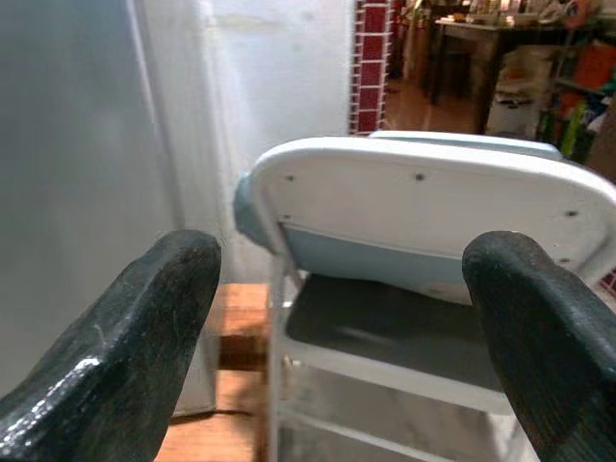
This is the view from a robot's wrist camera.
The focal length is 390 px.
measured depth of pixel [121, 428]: 61 mm.
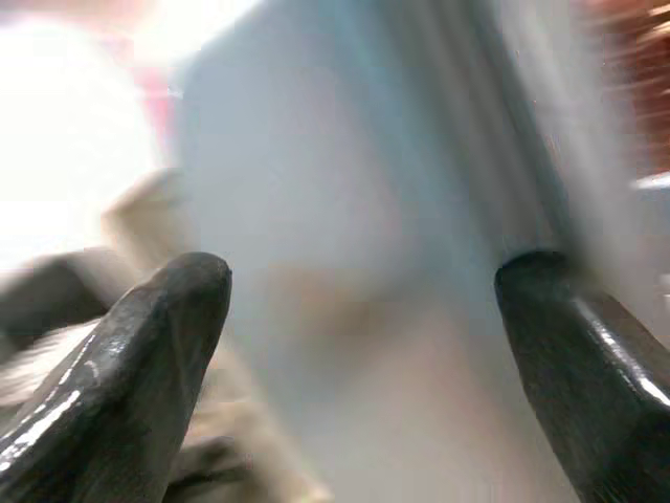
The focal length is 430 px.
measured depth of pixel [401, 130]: 96 mm.
